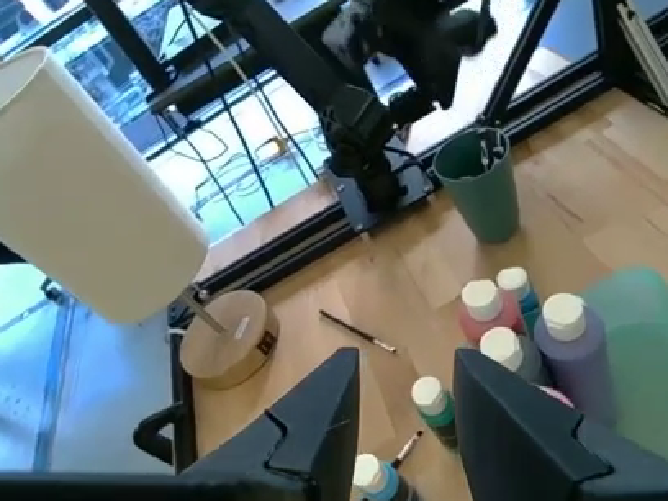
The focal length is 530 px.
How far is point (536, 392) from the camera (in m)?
0.083
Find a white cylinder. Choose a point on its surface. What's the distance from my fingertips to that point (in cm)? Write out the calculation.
Where the fingertips would meet: at (404, 371), depth ≈ 11.0 cm
White cylinder: at (17, 149), depth ≈ 42.7 cm
Ahead = object depth - fingertip depth = 42.7 - 11.0 = 31.7 cm
Right of the fingertips ≈ -28.5 cm
Down from the fingertips ≈ -12.4 cm
Distance = sqrt(ahead^2 + right^2 + down^2) = sqrt(31.7^2 + (-28.5)^2 + (-12.4)^2) = 44.4 cm
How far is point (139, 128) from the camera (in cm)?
322.9
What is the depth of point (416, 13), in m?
0.472
